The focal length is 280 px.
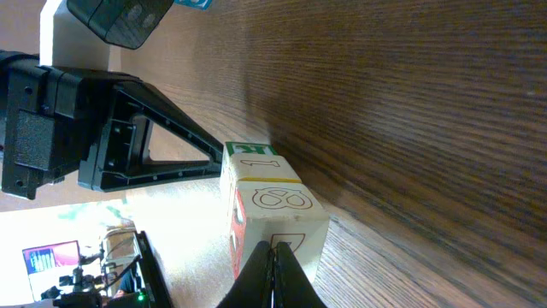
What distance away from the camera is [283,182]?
0.12 m

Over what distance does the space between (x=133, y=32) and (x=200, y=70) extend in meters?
0.12

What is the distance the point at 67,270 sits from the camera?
2110 millimetres

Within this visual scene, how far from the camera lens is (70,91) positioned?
12.7 centimetres

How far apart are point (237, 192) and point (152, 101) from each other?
0.09 meters

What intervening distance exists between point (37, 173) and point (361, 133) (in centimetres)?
15.5

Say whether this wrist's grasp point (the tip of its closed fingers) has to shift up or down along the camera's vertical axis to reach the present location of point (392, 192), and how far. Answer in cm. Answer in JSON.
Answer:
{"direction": "up", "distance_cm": 1.9}

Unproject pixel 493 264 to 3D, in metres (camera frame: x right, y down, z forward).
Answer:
(0.068, 0.034, 0.084)

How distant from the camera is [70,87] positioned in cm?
12.6

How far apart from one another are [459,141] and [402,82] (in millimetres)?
30

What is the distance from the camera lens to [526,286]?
0.255ft

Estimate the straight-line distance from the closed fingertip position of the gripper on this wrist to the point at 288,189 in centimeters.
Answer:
2.9

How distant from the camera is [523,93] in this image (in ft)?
0.25

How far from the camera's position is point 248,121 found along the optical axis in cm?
20.4

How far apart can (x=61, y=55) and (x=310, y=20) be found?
12.9 centimetres

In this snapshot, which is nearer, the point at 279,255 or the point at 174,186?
the point at 279,255

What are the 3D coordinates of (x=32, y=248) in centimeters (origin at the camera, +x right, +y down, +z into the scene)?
(-176.3, 70.7, 203.3)

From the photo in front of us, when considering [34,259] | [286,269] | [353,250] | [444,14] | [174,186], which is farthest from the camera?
[34,259]

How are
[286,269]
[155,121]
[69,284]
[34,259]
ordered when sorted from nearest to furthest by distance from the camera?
[286,269] < [155,121] < [69,284] < [34,259]

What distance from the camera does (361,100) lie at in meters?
0.12

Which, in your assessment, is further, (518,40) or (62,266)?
(62,266)

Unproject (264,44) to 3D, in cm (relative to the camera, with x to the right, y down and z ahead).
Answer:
(-0.4, -7.1, 18.3)

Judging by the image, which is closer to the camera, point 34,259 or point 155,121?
point 155,121

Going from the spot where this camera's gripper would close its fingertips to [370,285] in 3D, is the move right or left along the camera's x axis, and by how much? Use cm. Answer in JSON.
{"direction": "right", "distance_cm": 4.4}

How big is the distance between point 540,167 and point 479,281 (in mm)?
39

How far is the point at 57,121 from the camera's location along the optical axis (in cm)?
12.9

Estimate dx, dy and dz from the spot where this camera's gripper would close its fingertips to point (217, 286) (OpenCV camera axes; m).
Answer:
(-0.052, 0.096, 0.176)
